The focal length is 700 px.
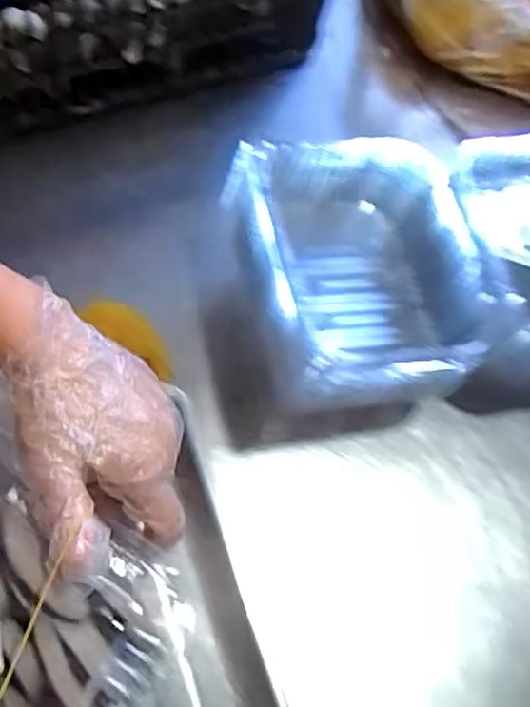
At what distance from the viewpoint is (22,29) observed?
58.5 cm

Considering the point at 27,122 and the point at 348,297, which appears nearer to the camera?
the point at 348,297

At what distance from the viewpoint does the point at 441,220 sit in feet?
1.847

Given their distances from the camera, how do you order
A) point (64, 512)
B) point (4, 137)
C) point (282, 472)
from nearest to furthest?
point (64, 512) → point (282, 472) → point (4, 137)

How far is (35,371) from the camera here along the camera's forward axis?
0.333 m

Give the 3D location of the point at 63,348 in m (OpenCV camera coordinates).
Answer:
(-0.102, -0.002, 0.344)

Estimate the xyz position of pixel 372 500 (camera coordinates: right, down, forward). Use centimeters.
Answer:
(7.8, 11.2, 55.0)

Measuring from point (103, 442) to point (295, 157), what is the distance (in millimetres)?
326

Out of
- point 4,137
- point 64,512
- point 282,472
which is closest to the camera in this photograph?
point 64,512

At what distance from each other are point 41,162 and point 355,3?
39.0 centimetres

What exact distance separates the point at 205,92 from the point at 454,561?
1.612 ft

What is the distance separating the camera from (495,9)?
28.12 inches

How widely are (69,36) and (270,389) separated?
35.9 centimetres

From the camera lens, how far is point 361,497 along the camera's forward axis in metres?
0.549

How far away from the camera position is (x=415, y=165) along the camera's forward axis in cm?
57.5

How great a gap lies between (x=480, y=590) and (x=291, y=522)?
0.478 feet

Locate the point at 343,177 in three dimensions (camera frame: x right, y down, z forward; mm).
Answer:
(59, -140, 587)

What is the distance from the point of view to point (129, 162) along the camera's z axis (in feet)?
2.344

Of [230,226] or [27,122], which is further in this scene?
[27,122]

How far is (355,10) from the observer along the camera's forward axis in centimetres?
81.0

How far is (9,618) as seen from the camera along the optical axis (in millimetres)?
307

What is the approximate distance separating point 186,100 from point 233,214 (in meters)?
0.216
